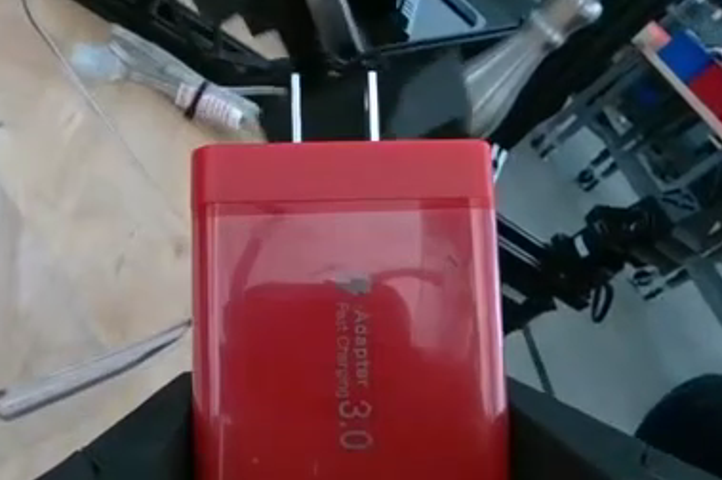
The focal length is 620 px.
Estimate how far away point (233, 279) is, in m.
0.093
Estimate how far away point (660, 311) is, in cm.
335.5
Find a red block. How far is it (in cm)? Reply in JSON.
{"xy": [717, 86], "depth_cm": 321.2}
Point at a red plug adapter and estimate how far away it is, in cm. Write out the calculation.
Location: (353, 399)
Opposite edges: (194, 338), (499, 331)
Span in pixels = sqrt((499 - 194)^2 + (338 - 331)^2) = 305 px
Physical span: about 4.5 cm
Depth = focal length * physical span / span in pixels = 620 * 4.5 / 305 = 9.1 cm
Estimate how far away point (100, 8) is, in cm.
50.4
